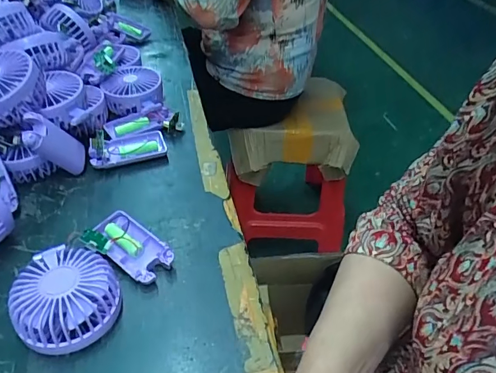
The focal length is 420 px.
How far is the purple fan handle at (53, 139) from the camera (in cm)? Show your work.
Opposite edges: (22, 119), (85, 162)
Real span ~ 8.7 cm
Span in the image = sqrt((85 - 22)**2 + (162 - 119)**2) = 76 px
Depth = focal length * real span / span in the image = 420 * 8.7 / 76 = 48.1 cm
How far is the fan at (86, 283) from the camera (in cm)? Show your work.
Opposite edges: (139, 224), (23, 342)
Real span ~ 15.1 cm
Span in the image = sqrt((139 - 23)**2 + (342 - 224)**2) = 165 px
Depth = focal length * real span / span in the image = 420 * 15.1 / 165 = 38.4 cm
